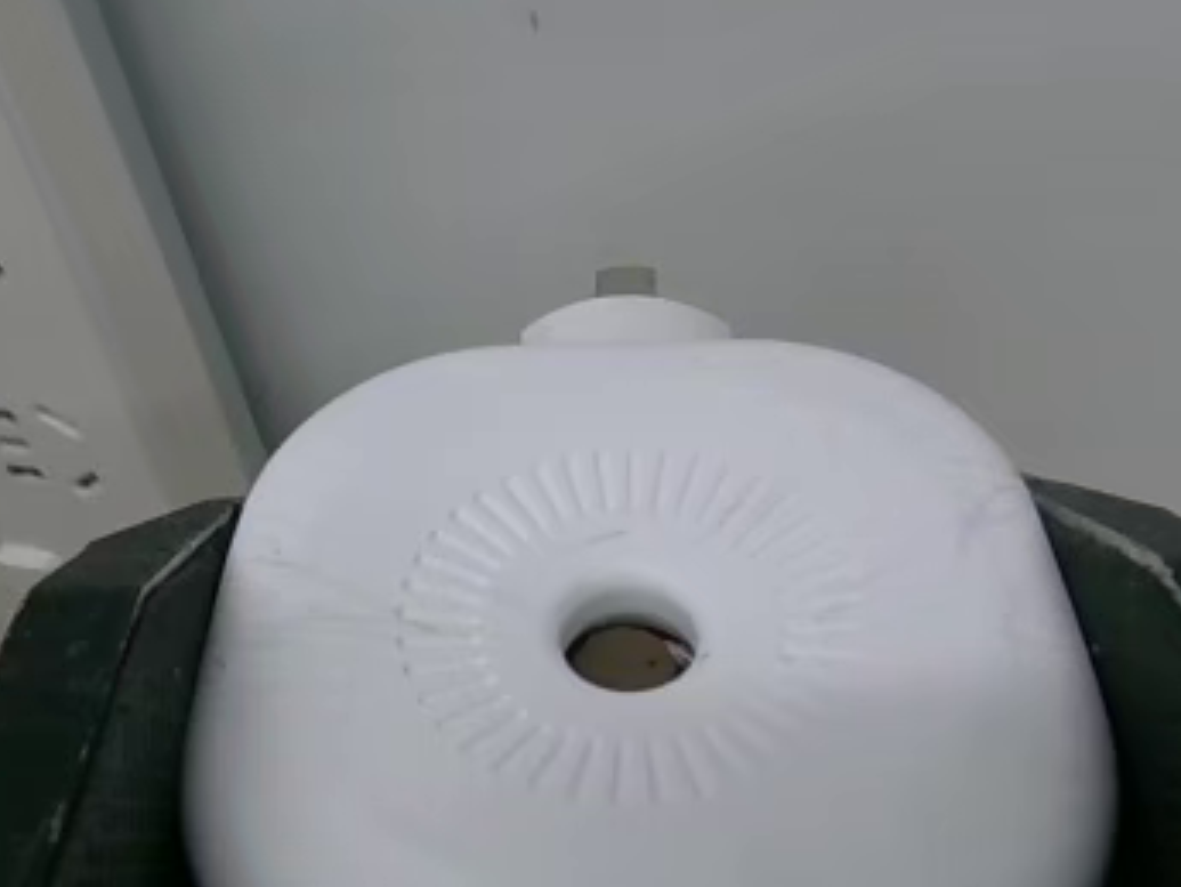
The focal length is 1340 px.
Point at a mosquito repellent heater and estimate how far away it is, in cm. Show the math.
Position in the image: (655, 772)
Edges: (189, 758), (1106, 750)
Size in pixels = √((1106 - 189)² + (758 - 750)²) = 917 px
True size ≈ 5.2 cm
Depth = focal length · true size / size in pixels = 1340 · 5.2 / 917 = 7.6 cm
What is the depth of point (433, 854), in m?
0.07
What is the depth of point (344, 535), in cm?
8.8
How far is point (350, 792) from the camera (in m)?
0.07
